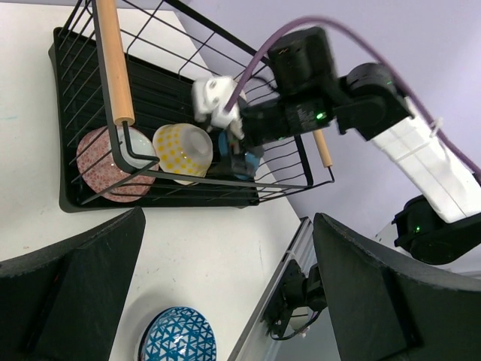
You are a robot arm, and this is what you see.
How far must you still advance to be level with the yellow-dotted bowl located at 184,150? [metres] Tell me briefly.
=> The yellow-dotted bowl located at 184,150: 0.268 m.
How far forward until the jaws are level with the blue patterned bowl located at 179,335? [metres] Tell me briefly.
=> Around 0.021 m forward.
Is the blue patterned bowl located at 179,335 sitting left or right of the fingertips? Tell me briefly.
=> Left, that's it.
How much left-right adjustment before the fingers are lined up with the yellow-dotted bowl located at 184,150? [metres] Tell me briefly.
=> It comes to 0.088 m left.
Say whether the wooden handle located at 114,58 is left of the gripper. Answer yes or no.
=> yes
